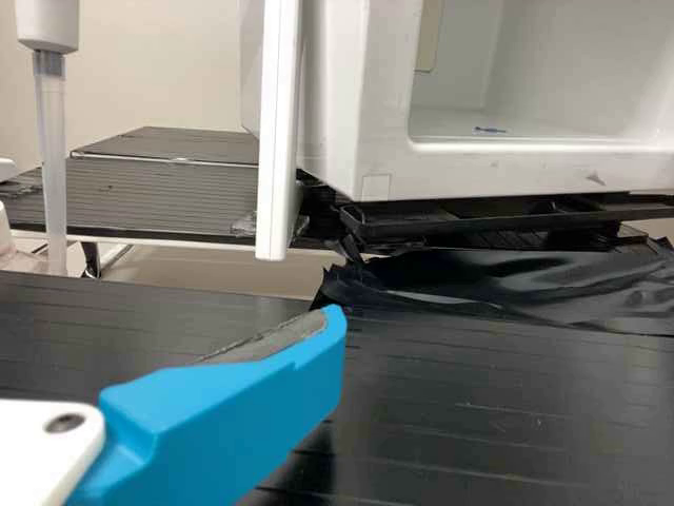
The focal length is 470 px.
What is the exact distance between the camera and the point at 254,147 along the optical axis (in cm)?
69.9

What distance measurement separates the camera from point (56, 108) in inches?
11.76

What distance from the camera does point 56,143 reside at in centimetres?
30.2

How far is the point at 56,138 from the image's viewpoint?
0.990 feet

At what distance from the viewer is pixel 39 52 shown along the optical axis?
28.0 centimetres

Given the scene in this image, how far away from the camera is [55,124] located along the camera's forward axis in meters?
0.300
